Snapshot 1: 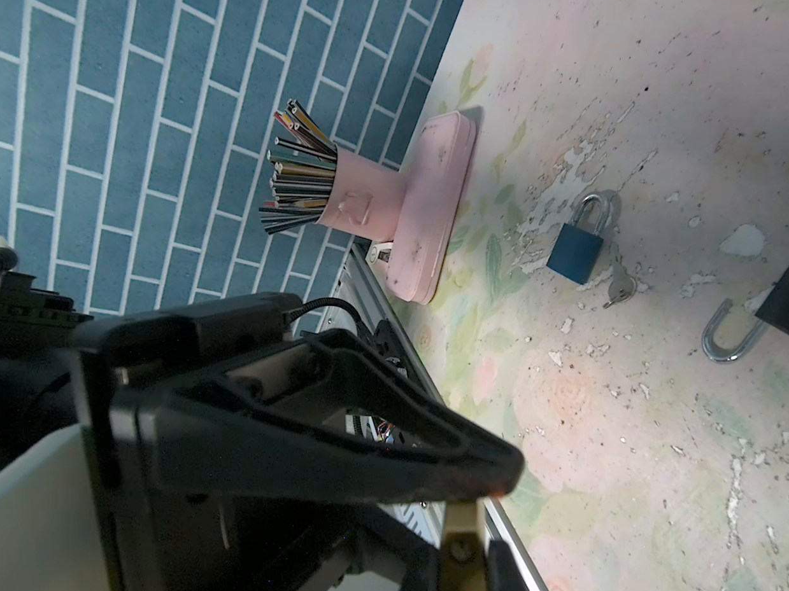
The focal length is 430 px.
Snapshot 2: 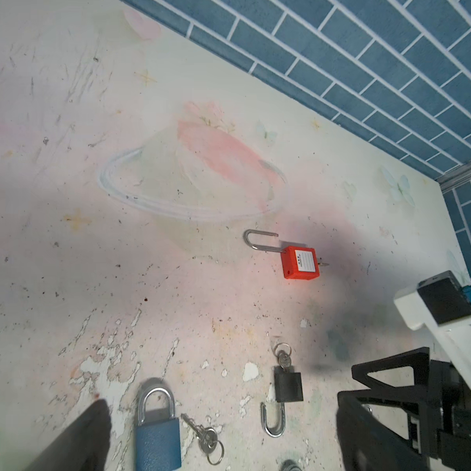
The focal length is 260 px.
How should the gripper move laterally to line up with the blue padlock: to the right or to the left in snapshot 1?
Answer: right
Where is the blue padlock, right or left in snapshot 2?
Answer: left
